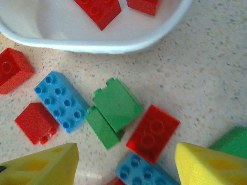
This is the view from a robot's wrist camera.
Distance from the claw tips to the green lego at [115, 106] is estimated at 0.051 m.
